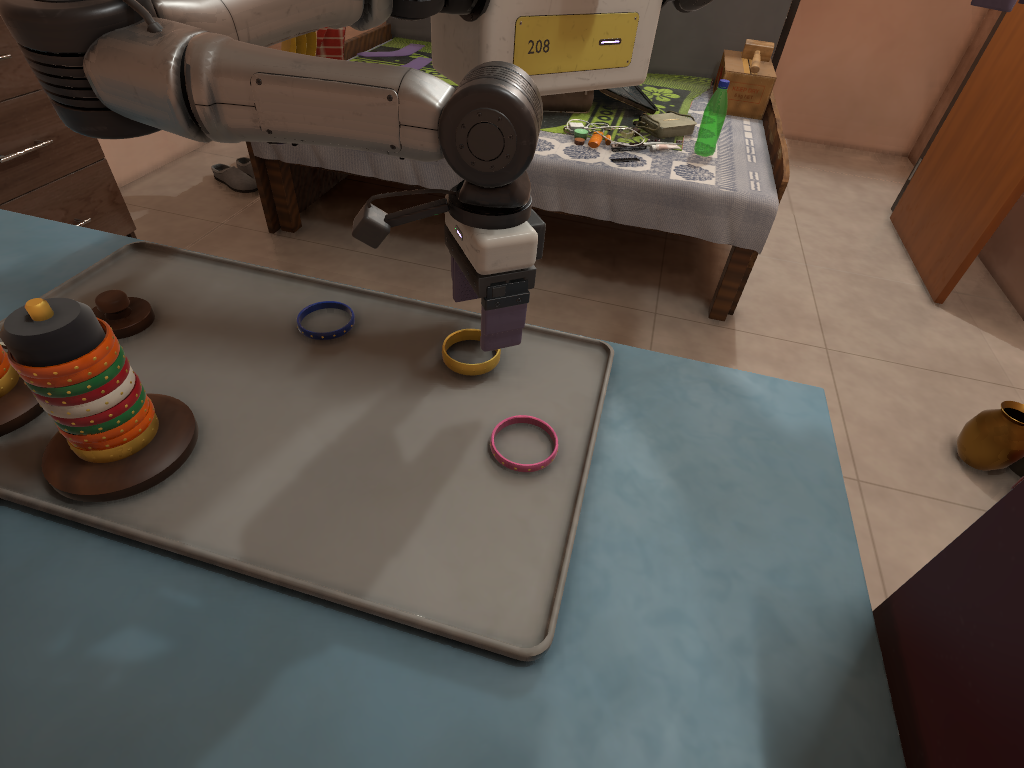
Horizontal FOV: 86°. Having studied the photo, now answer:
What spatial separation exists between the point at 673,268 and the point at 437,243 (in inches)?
38.60

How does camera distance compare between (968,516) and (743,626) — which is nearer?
(743,626)

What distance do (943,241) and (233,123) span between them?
8.821 feet

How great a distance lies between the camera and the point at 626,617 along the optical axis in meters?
0.386

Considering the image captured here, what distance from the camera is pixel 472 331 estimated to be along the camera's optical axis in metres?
0.582

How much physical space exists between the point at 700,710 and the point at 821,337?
1951mm

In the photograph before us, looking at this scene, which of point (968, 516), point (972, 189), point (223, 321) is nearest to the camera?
point (223, 321)

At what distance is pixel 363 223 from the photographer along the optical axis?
0.438 metres

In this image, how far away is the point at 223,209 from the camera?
238.1 centimetres

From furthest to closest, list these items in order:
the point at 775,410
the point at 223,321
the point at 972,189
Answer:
the point at 972,189 > the point at 223,321 > the point at 775,410

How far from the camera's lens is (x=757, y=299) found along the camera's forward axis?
213.8 cm

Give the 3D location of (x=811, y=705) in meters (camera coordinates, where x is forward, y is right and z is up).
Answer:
(0.352, 0.192, -0.206)

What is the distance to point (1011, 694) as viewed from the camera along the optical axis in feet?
0.952

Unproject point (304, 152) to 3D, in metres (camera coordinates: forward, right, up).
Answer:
(1.972, -0.743, 0.829)

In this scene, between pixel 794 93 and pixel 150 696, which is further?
pixel 794 93

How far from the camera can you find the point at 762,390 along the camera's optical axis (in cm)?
57.1

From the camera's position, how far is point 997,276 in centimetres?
236.2

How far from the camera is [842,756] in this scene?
0.333 metres

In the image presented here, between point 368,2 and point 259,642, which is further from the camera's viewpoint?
point 368,2

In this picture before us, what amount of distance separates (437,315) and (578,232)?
6.410 ft

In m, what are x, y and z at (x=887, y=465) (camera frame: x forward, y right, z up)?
(1.553, 1.059, -0.230)

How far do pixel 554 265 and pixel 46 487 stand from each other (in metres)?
1.956

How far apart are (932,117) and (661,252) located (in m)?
2.280
